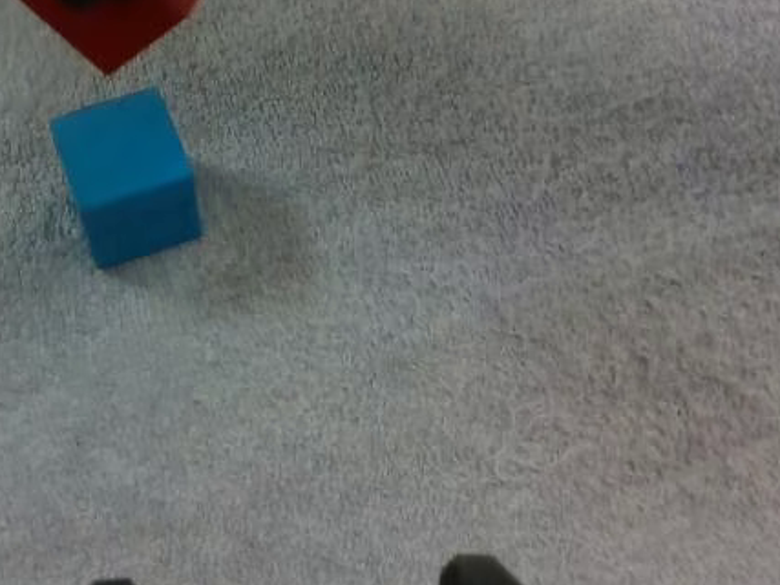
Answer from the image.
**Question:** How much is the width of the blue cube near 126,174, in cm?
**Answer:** 3.8 centimeters

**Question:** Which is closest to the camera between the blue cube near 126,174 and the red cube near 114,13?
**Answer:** the red cube

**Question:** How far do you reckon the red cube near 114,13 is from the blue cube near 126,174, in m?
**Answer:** 0.068 meters

